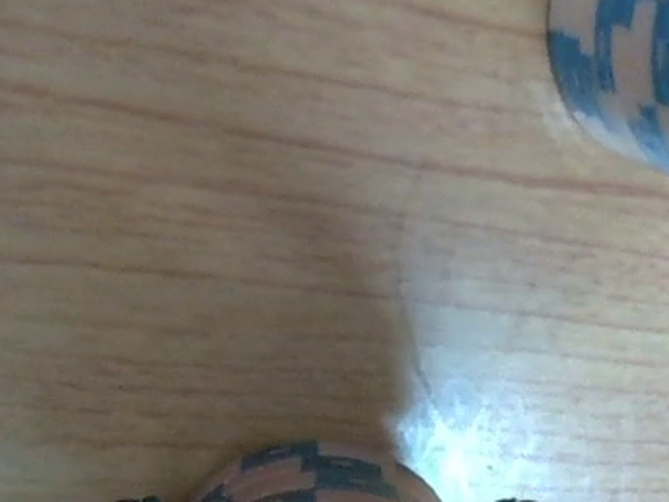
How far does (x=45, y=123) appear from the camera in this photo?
0.08 meters

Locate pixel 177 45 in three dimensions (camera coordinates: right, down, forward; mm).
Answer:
(-17, -22, 83)

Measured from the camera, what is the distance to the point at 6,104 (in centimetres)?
8.0

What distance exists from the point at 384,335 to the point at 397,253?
0.01 meters

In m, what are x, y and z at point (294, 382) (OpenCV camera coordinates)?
(-0.005, 0.017, 0.100)

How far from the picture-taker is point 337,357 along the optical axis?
3.95 inches

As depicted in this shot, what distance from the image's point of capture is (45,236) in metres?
0.09

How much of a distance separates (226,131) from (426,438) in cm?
5.3

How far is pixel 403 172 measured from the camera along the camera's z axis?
94 millimetres

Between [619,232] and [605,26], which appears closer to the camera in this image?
[605,26]

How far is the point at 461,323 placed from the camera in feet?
0.34

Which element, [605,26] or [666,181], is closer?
[605,26]

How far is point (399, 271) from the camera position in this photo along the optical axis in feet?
0.32

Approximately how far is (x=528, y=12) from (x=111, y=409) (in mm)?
70

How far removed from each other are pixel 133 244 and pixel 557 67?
5.5 cm

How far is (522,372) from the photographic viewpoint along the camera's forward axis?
109 millimetres

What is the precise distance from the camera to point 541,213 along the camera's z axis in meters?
0.10

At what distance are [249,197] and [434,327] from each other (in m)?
0.03

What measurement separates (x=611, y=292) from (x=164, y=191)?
6.4 centimetres

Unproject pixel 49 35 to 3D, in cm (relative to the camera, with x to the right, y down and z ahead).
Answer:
(-2.9, -2.2, 7.9)
